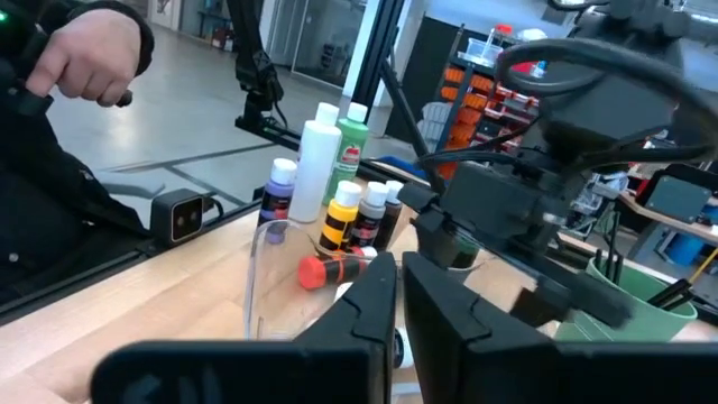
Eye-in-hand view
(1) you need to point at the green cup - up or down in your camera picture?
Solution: down
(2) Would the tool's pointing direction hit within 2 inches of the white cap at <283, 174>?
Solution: nope
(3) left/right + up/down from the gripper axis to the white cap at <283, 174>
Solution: 3.9 inches to the left, 2.3 inches down
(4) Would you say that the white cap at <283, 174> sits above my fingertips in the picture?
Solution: yep
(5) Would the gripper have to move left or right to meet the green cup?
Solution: right
